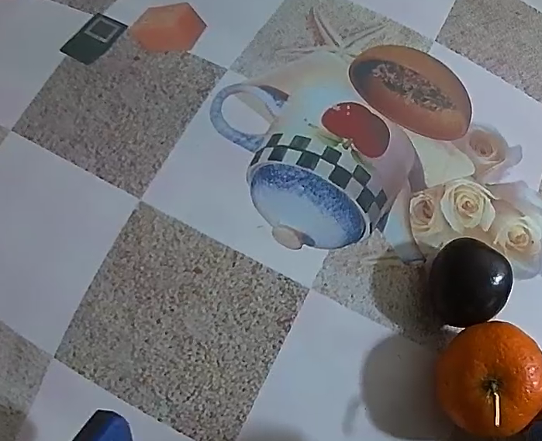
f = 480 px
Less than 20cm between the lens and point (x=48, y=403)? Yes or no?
yes

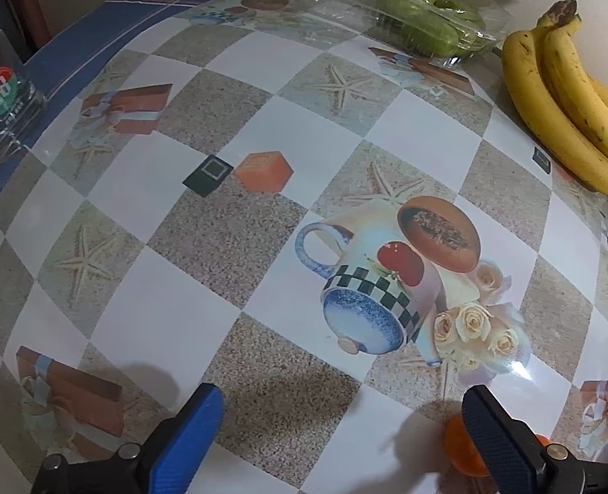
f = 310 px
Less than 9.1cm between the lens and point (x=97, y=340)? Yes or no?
no

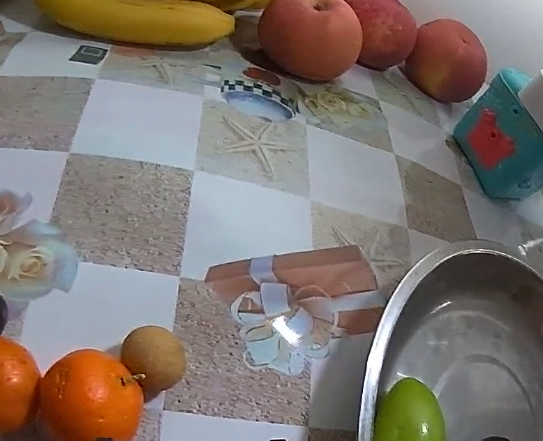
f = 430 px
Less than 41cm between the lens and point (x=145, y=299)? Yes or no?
yes

